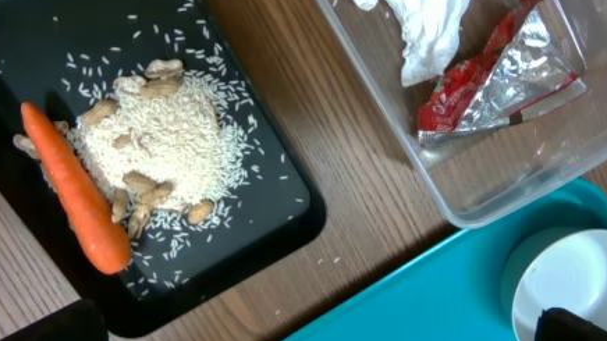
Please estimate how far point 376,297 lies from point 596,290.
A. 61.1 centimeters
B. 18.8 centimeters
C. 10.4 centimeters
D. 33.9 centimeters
B
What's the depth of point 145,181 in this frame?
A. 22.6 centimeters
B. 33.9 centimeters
B
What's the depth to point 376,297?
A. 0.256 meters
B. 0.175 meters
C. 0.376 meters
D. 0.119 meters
C
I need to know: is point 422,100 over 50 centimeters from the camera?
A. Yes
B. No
B
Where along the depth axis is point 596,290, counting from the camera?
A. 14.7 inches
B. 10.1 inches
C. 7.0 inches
A
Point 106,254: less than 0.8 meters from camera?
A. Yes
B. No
A
